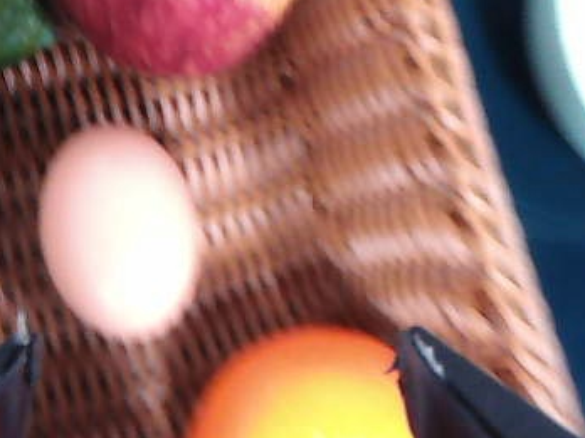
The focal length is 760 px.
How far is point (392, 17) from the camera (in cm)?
21.1
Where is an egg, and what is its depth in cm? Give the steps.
Pixel: (121, 234)
Edges: (120, 126), (120, 338)
Span in pixels = 338 - 126 = 212 px
Real span ≈ 5.8 cm
Depth = focal length · real span / span in pixels = 760 · 5.8 / 212 = 20.8 cm
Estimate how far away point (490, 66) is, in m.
0.273
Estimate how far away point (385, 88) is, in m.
0.219
